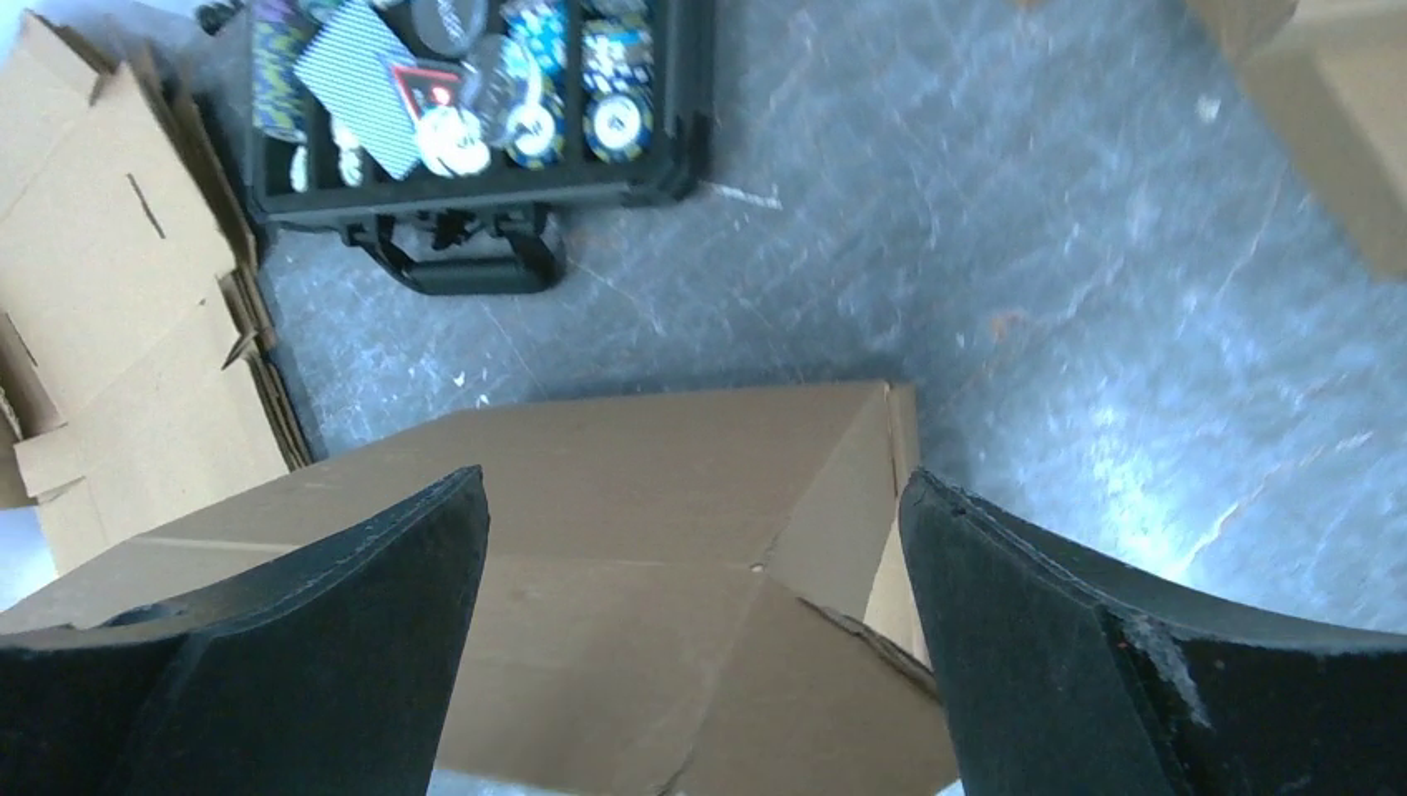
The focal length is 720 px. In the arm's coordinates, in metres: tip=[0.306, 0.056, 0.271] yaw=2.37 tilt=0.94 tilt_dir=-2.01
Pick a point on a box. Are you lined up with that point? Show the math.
Box: pixel (671, 670)
Spot straight below the gripper: (831, 441)
Offset right in the image: about 0.000 m
Offset up in the image: about -0.036 m
Image right, in the arm's axes = (cos(yaw), sin(yaw)) = (cos(2.37), sin(2.37)) = (-0.717, 0.697)
Image up, in the arm's axes = (-sin(yaw), cos(yaw)) = (-0.697, -0.717)
Move = offset right * image right + offset up * image up = 0.000 * (-0.717, 0.697) + (-0.036) * (-0.697, -0.717) = (0.025, 0.026) m
New position = tip + move = (0.306, 0.056) + (0.025, 0.026) = (0.331, 0.082) m
Length of the move = sqrt(0.025^2 + 0.026^2) = 0.036 m
Lined up (within 0.02 m)? 0.036 >= 0.02, so no
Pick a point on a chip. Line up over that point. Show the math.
Chip: pixel (618, 115)
Spot straight below the gripper: (831, 441)
Offset right in the image: about -0.134 m
Offset up in the image: about 0.164 m
Image right, in the arm's axes = (cos(yaw), sin(yaw)) = (cos(2.37), sin(2.37)) = (-0.717, 0.697)
Image up, in the arm's axes = (-sin(yaw), cos(yaw)) = (-0.697, -0.717)
Move = offset right * image right + offset up * image up = -0.134 * (-0.717, 0.697) + 0.164 * (-0.697, -0.717) = (-0.018, -0.211) m
New position = tip + move = (0.306, 0.056) + (-0.018, -0.211) = (0.288, -0.155) m
Length of the move = sqrt((-0.018)^2 + (-0.211)^2) = 0.212 m
Already lined up (within 0.02 m)? 0.212 >= 0.02, so no
